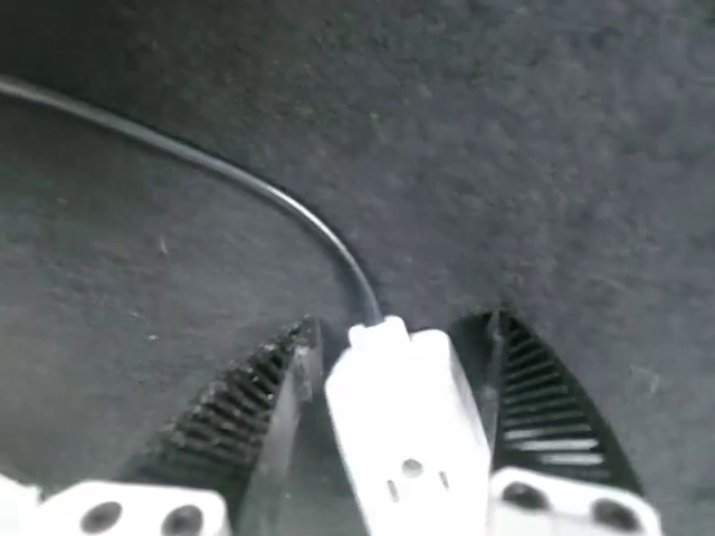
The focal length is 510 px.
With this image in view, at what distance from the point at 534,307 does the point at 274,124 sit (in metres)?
0.073

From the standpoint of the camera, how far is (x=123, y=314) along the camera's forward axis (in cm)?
12.4

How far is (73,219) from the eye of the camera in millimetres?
113

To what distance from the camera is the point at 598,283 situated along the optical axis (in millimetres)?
118

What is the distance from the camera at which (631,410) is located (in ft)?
0.444

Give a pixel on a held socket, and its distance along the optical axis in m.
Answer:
(407, 430), 0.112 m

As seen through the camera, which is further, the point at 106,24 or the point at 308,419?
the point at 308,419

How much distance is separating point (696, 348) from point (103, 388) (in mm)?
152

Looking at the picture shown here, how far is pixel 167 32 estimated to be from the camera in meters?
0.095

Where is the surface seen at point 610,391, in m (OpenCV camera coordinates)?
(0.067, 0.034, 0.132)

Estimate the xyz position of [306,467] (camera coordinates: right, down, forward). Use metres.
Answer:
(-0.013, 0.060, 0.148)

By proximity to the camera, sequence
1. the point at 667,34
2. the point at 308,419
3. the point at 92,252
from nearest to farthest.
the point at 667,34 < the point at 92,252 < the point at 308,419

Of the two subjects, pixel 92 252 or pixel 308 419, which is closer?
pixel 92 252

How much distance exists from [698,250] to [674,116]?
0.032 metres

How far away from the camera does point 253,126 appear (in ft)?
0.336

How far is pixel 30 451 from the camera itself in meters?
0.147

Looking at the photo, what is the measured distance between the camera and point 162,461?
3.29 inches

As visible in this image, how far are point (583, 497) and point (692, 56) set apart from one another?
0.268 ft
